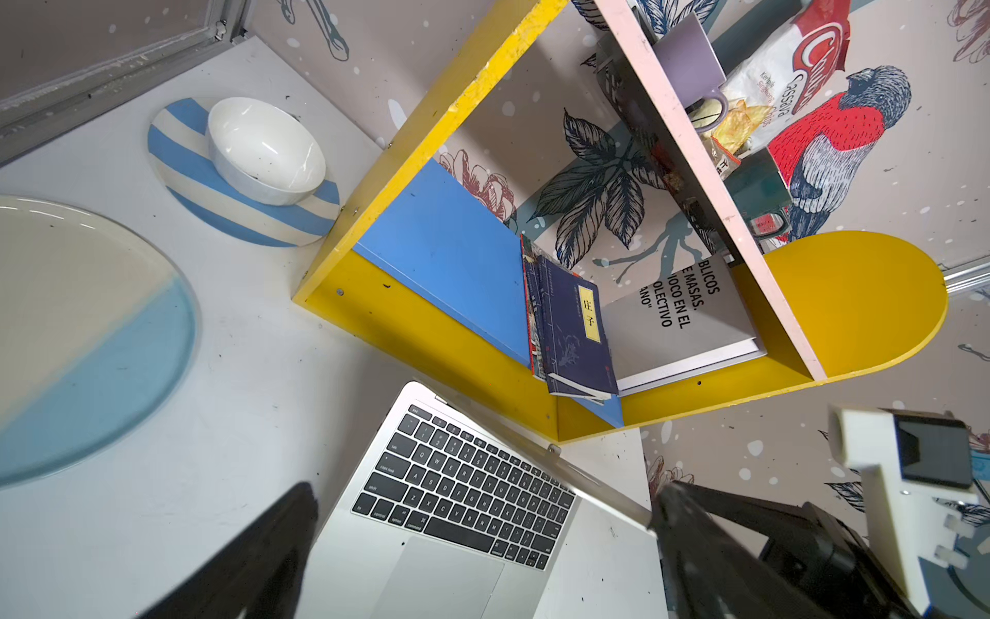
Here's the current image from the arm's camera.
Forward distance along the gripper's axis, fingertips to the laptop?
Roughly 15.0cm

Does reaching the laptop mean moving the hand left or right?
Left

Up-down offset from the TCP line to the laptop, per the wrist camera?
Down by 26.8cm

